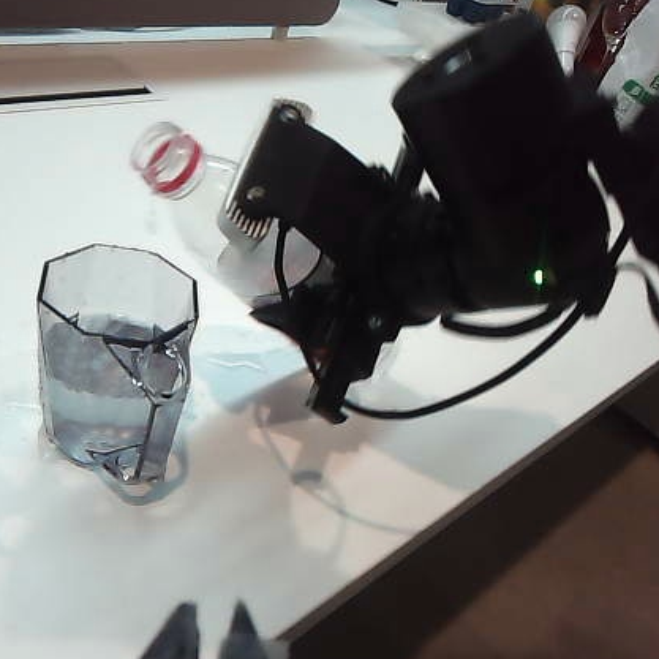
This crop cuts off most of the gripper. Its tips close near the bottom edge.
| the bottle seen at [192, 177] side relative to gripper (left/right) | left |
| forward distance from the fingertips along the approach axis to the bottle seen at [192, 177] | 0.28 m |
